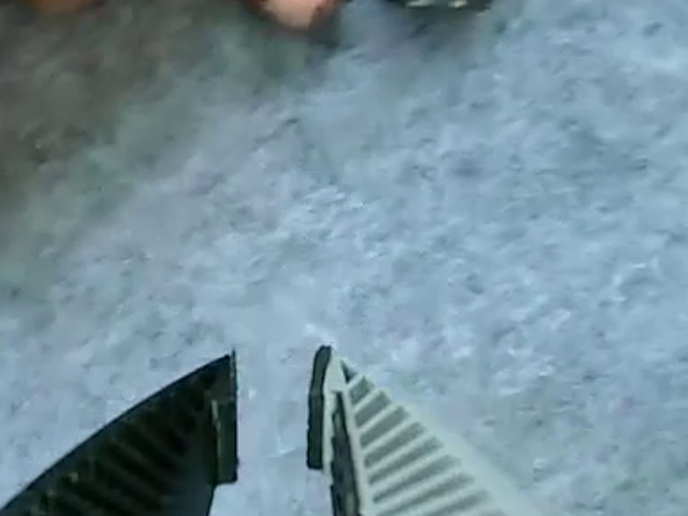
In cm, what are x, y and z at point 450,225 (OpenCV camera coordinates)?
(2.0, -0.6, 15.4)

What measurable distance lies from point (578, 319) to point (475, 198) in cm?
3.2

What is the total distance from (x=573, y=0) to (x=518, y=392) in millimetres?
75

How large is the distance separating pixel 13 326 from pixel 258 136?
6.4 centimetres

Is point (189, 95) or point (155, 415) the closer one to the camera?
point (155, 415)

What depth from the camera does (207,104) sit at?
0.15m

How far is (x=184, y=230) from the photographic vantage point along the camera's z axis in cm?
15.3

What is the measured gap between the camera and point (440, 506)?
0.09 meters

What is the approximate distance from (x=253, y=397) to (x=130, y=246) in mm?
40

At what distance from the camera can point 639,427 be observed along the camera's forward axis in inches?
6.62

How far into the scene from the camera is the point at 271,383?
0.537 feet

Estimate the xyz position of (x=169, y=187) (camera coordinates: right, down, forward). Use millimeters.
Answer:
(-33, -13, 150)

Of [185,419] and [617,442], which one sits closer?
[185,419]

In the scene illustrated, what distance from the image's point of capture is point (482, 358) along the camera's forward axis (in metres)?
0.16

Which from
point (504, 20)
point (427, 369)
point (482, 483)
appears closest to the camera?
point (482, 483)

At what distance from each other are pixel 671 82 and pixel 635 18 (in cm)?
1.3

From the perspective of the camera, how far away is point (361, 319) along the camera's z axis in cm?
16.0

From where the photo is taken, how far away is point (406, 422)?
0.355 ft

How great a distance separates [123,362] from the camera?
16.1 cm

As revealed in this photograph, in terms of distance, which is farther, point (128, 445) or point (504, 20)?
point (504, 20)

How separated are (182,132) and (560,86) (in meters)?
0.07

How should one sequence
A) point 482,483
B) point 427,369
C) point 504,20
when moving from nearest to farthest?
point 482,483 → point 504,20 → point 427,369

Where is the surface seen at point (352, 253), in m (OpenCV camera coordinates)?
(0.002, -0.001, 0.155)
